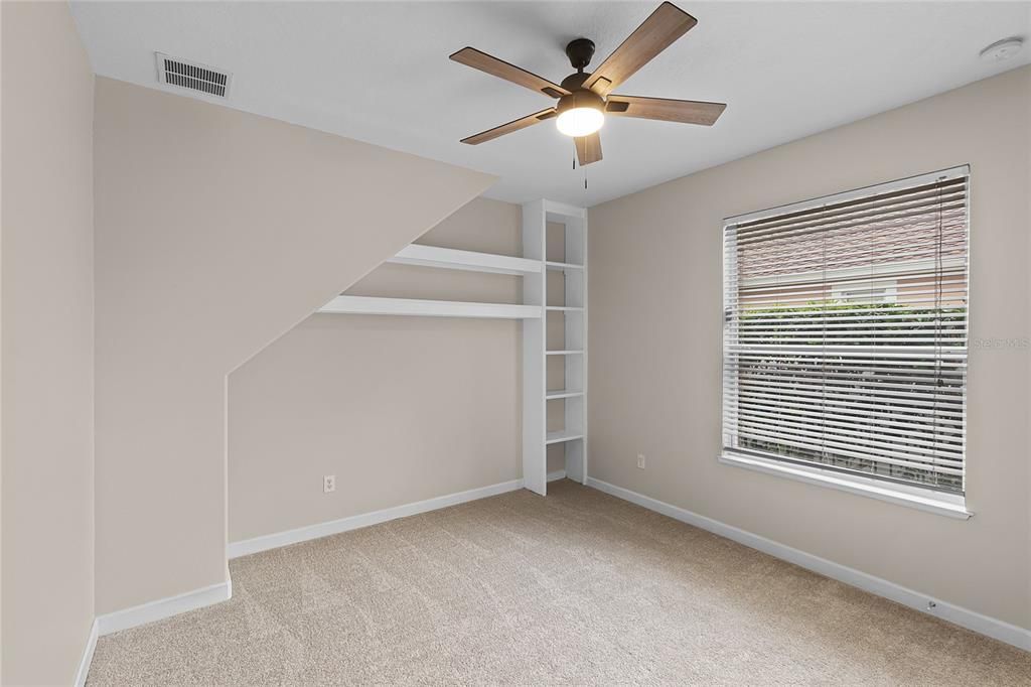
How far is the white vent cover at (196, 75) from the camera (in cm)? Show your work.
Edges: (156, 66), (229, 88)
Actual span ≈ 34.2 cm
Span in the image = √((229 - 156)² + (88 - 66)²) = 76 px
Focal length ≈ 520 px
Distance from the camera = focal length × actual span / span in the image = 520 × 34.2 / 76 = 234.0 cm
